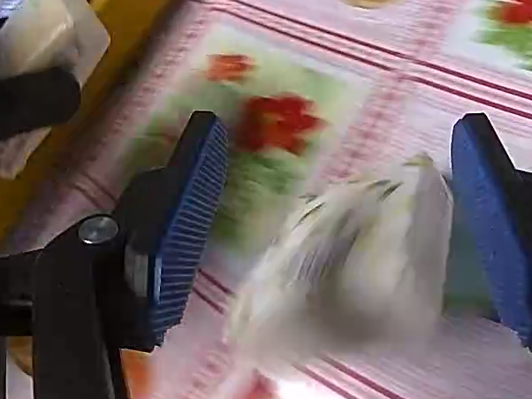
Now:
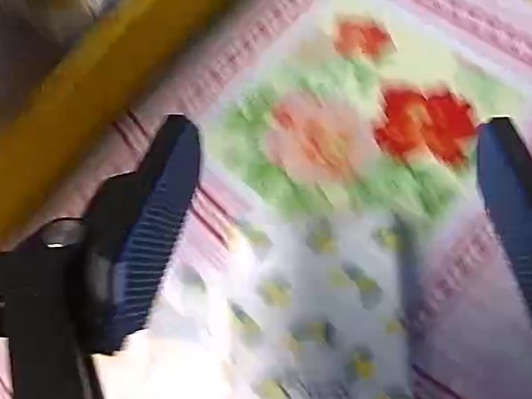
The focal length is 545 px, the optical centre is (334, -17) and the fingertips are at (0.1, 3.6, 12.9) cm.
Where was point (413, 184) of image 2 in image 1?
[264, 171]
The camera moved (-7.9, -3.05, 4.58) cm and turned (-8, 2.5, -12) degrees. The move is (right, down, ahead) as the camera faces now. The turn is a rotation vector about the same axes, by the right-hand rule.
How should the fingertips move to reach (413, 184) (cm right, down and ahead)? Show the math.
In image 1: (264, 171)
Lens distortion: noticeable, but triangulation still works here
With the camera's turn undone = (264, 171) rotated by (8, -2.5, 12) degrees = (214, 71)
Parallax in x = 214 - 413 = -199 px
Pixels from centre = 214 - 334 = -120 px
Depth = (focal length * move right - pixels from centre * move ahead) / parallax = (545 * (-7.9) - (-120) * 4.58) / (-199) = (-4305.5 - (-549.6)) / (-199) = -3755.9 / (-199) = 18.9 cm
Right of the camera ~ 2.9 cm
Down from the camera ~ 7.4 cm
From the fingertips = (right, down, depth) - fingertips = (2.9, 7.4, 18.9) - (0.1, 3.6, 12.9) = (2.8, 3.8, 6.0) cm
Would closing now pinch that exact spot? no
